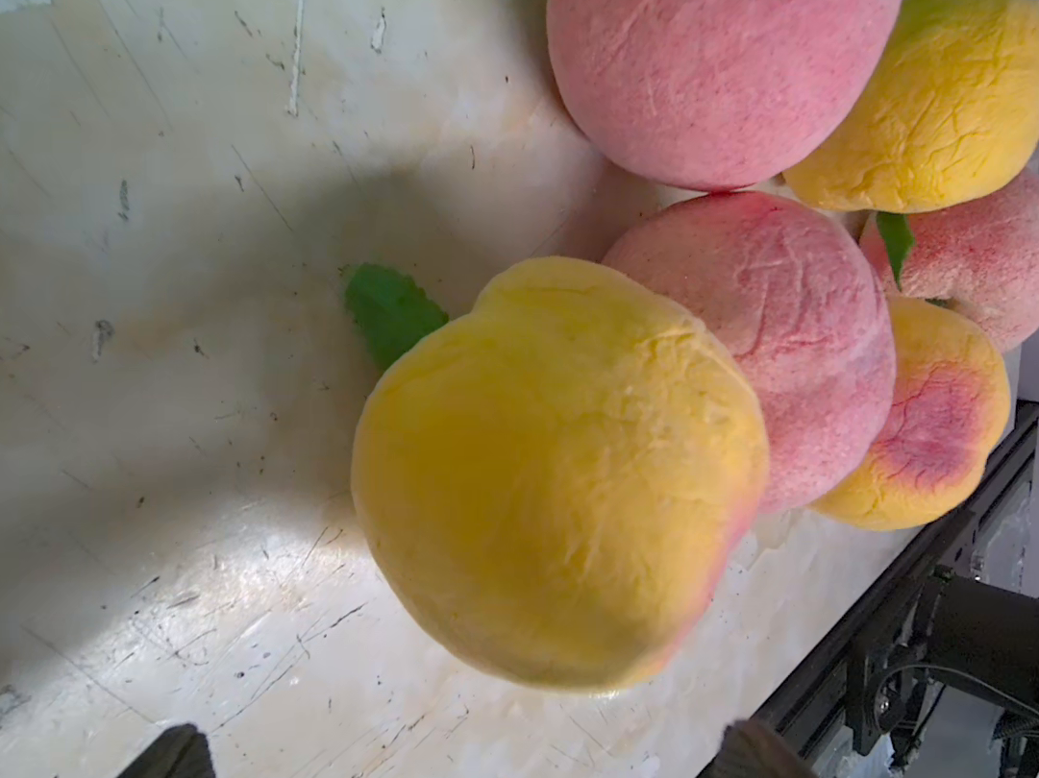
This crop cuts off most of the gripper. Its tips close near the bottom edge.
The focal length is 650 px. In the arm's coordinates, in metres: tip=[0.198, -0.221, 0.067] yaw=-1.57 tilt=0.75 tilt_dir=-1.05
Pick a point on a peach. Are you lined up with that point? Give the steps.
Peach: pixel (914, 479)
Where the gripper would land if it went straight down: (290, 626)
Gap right in the image ≈ 0.181 m
Gap up in the image ≈ 0.014 m
Image right, in the arm's axes = (cos(yaw), sin(yaw)) = (cos(-1.57), sin(-1.57)) = (0.001, -1.000)
Image up, in the arm's axes = (-sin(yaw), cos(yaw)) = (1.000, 0.001)
Move = gap right · image right + gap up · image up = 0.181 · (0.001, -1.000) + 0.014 · (1.000, 0.001) = (0.014, -0.181) m
Target = tip + move = (0.198, -0.221) + (0.014, -0.181) = (0.212, -0.402) m
Distance to move = √(0.014² + (-0.181)²) = 0.182 m
Lined up (within 0.02 m)? 0.182 ≥ 0.02, so no
